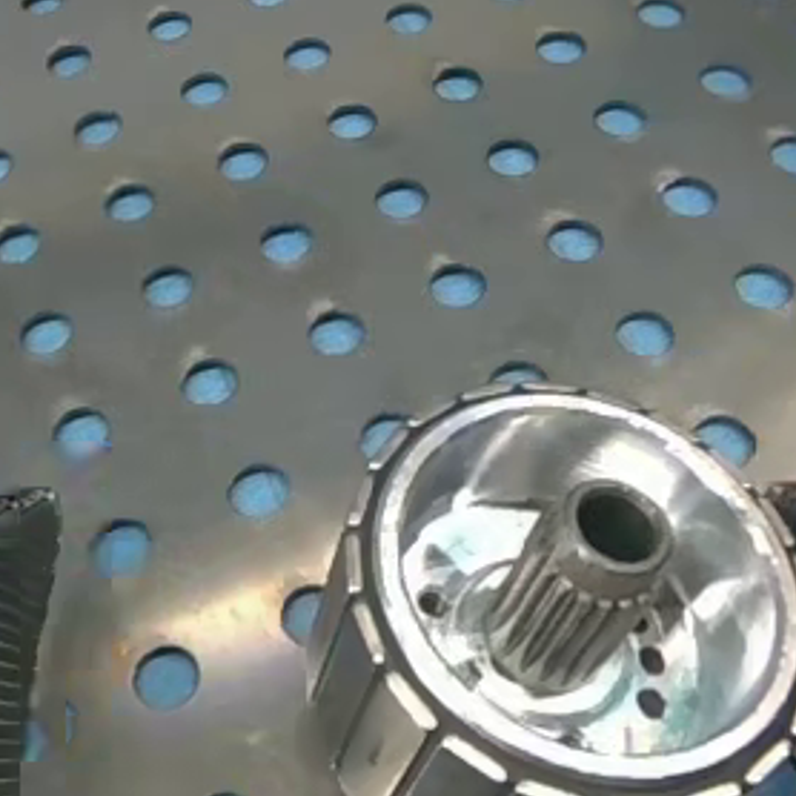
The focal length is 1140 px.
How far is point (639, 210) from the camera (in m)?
0.143
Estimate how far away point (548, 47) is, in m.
0.165
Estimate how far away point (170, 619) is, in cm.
11.7
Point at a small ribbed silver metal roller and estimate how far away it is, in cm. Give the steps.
Location: (565, 654)
Edge pixels: (338, 545), (787, 756)
Size in pixels = sqrt((787 - 338)**2 + (756 - 545)**2) = 496 px
Physical size ~ 3.5 cm
Depth = focal length * physical size / size in pixels = 1140 * 3.5 / 496 = 8.0 cm
